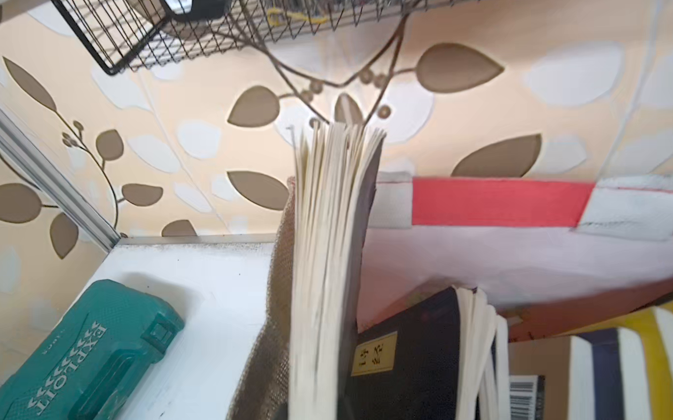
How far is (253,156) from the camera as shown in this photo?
499 mm

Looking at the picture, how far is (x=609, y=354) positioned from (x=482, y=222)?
0.288ft

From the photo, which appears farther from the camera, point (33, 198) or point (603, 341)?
point (33, 198)

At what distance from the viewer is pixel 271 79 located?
0.416m

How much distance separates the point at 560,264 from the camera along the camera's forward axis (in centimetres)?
21.9

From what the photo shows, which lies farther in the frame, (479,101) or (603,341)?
(479,101)

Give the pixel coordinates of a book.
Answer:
(321, 302)

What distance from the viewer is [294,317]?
7.9 cm

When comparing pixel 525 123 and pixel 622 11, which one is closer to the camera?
pixel 622 11

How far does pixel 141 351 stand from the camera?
0.424 metres

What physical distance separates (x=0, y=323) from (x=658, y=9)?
969mm

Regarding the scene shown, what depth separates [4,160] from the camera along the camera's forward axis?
21.70 inches

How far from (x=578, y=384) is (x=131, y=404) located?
1.653ft

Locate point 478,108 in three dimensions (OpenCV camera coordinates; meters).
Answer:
(0.156, -0.104, 0.400)

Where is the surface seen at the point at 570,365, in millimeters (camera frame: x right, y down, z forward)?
(125, 79, 187)

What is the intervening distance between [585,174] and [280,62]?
38.0 centimetres

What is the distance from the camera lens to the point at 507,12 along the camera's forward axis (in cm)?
33.9

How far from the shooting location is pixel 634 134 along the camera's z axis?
39.1 centimetres
